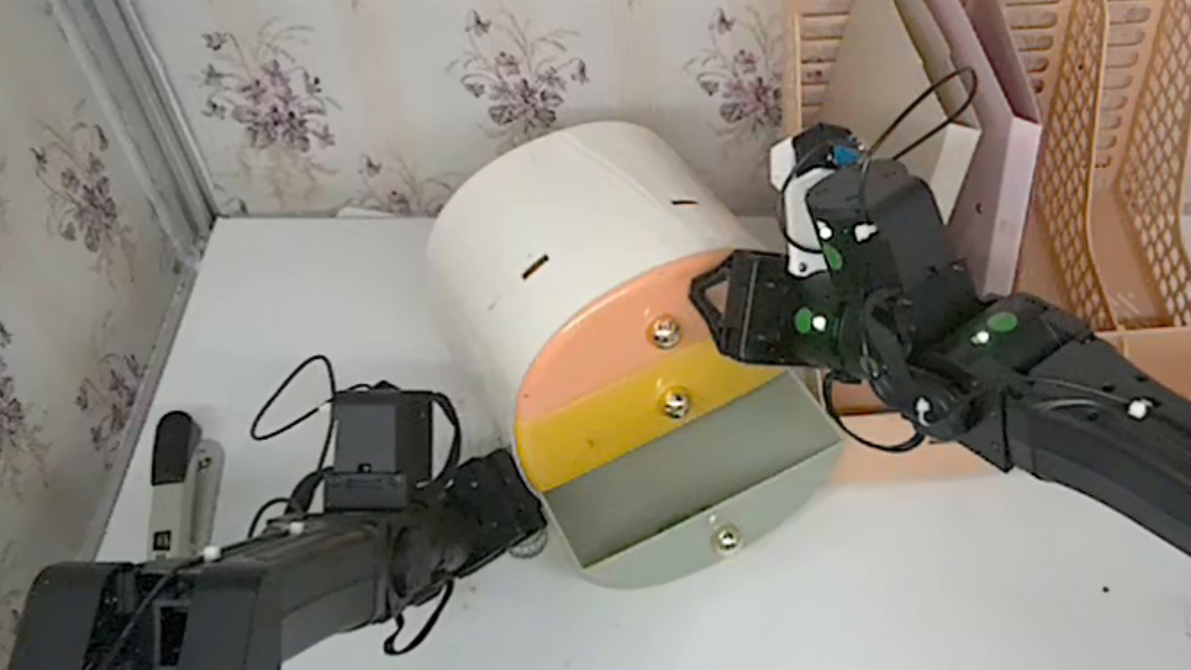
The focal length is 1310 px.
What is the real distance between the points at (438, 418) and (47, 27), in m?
0.516
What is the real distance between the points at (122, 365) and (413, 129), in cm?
32.6
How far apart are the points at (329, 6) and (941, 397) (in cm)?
72.3
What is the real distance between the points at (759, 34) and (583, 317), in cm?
40.9
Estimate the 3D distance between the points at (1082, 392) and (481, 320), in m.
0.482
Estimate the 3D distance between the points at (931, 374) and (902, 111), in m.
0.386
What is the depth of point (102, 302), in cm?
111.4
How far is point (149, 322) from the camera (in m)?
1.188
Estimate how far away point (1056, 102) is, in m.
1.150
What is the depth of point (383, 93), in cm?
116.9
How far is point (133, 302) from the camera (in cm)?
114.8
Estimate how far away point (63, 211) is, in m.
1.052
